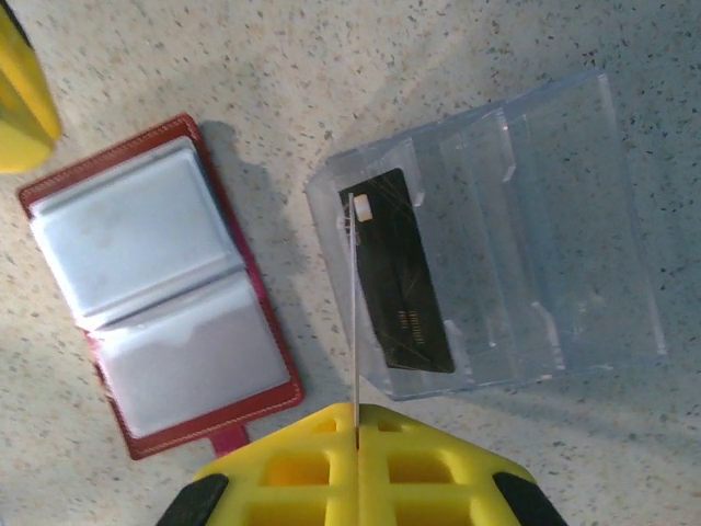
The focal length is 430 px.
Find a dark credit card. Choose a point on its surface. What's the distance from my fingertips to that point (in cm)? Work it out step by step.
Where the fingertips would meet: at (358, 426), depth: about 9.3 cm
Dark credit card: at (401, 273), depth: about 17.8 cm
Forward = object depth - fingertip depth = 17.8 - 9.3 = 8.5 cm
Right of the fingertips: about 1.9 cm
Down from the fingertips: about -3.2 cm
Straight-line distance = sqrt(forward^2 + right^2 + down^2) = sqrt(8.5^2 + 1.9^2 + (-3.2)^2) = 9.3 cm
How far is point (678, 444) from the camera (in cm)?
21.3
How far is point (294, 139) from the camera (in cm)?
21.3
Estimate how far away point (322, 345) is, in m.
0.22
